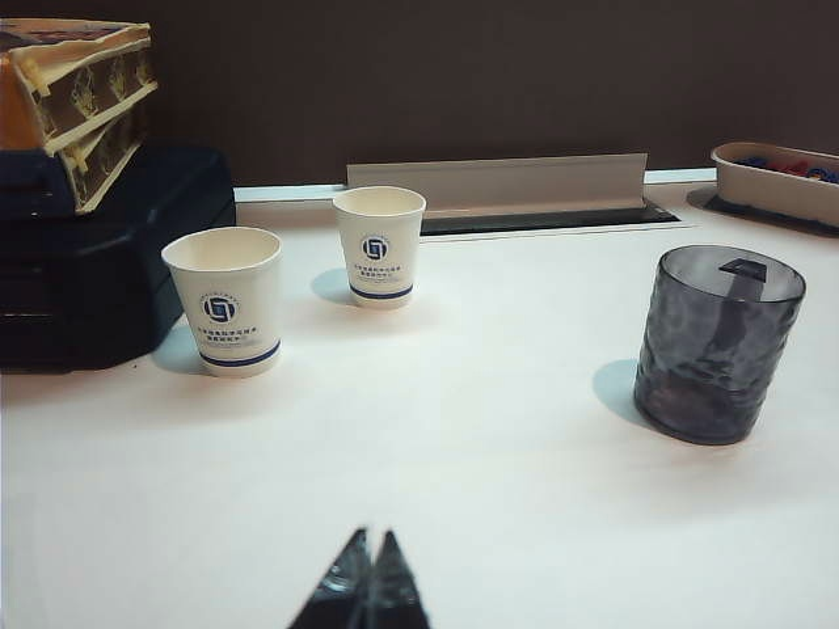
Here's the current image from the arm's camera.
The estimate for the length of the dimpled mug @ (717, 345) is 12 centimetres.
Given the dark case @ (92, 249) and the dimpled mug @ (717, 345), the farther one from the lens is the dark case.
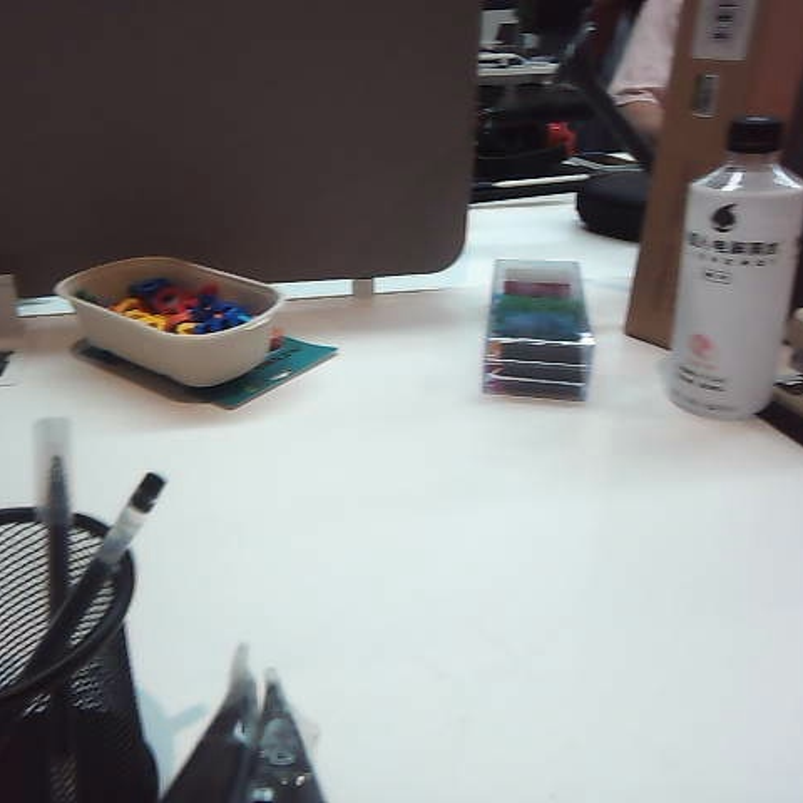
The estimate for the length of the white plastic bottle @ (733, 276) is 19 centimetres.
